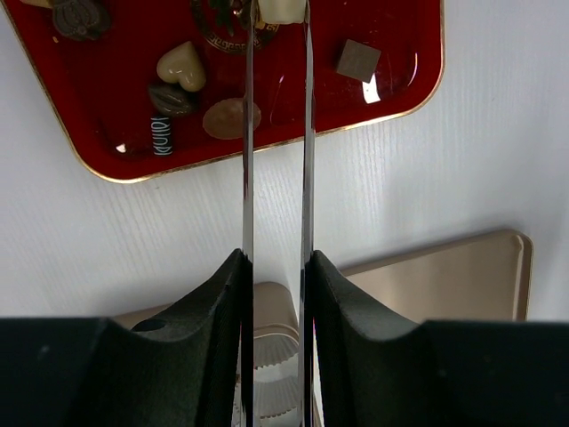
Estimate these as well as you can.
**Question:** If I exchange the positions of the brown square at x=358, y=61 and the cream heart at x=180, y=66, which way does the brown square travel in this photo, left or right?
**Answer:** left

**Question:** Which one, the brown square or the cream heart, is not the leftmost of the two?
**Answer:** the brown square

